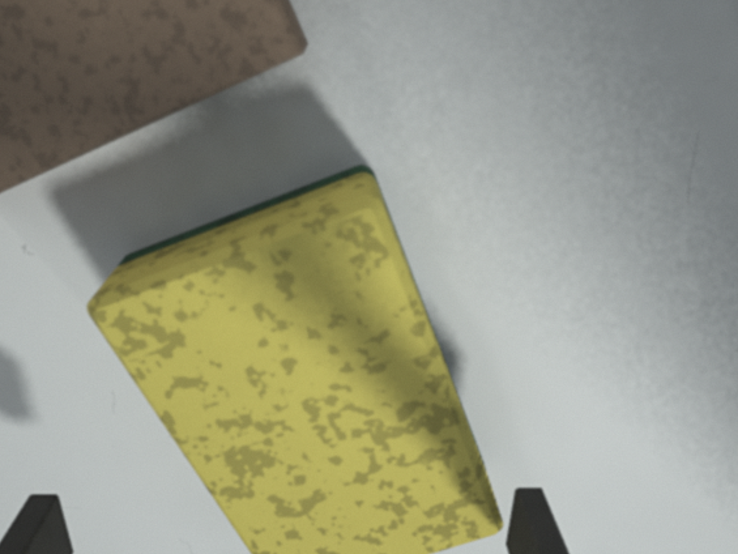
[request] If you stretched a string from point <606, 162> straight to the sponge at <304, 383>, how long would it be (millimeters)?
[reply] 84mm.
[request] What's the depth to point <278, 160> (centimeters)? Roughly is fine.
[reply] 13cm.
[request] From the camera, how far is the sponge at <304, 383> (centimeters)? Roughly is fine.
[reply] 13cm.
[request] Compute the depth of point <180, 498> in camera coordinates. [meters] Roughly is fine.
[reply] 0.17m.
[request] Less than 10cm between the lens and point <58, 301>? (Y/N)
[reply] N.
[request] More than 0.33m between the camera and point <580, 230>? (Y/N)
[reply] N.
